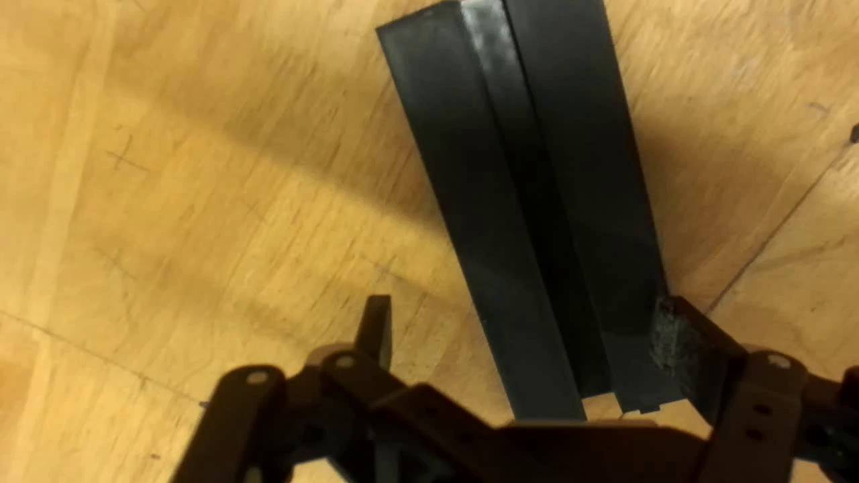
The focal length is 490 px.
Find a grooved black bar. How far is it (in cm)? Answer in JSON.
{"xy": [425, 39], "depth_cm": 14.6}
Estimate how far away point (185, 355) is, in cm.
20.8
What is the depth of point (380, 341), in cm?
12.8
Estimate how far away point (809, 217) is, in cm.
16.6
